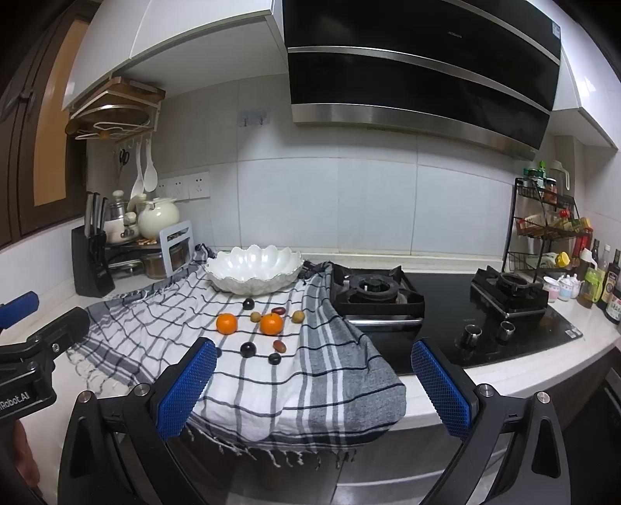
Prompt: delta depth the spot at pixel 226,189 vs the spot at pixel 340,364?
Response: 390 mm.

Prompt: Would you say the spot at pixel 383,276 is behind the spot at pixel 437,424, depth-wise, from the camera's view? Answer yes or no.
Response: Yes.

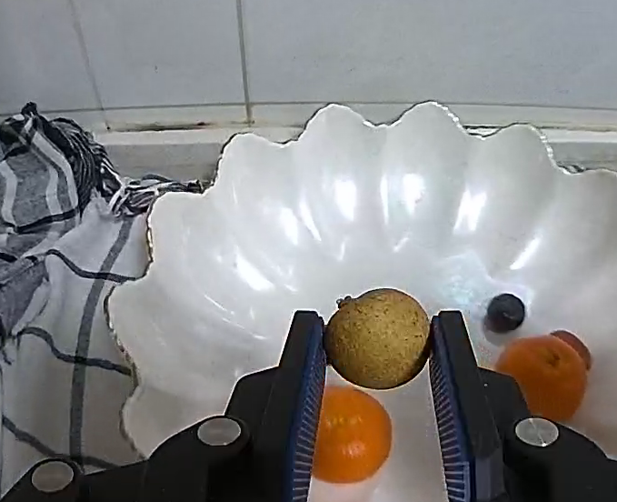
Prompt: delta depth the spot at pixel 526,165 vs the spot at pixel 543,470?
Response: 253 mm.

Prompt: Would you say the spot at pixel 523,96 is behind the spot at pixel 117,444, depth-wise, from the camera's view? Answer yes or no.
Response: Yes.

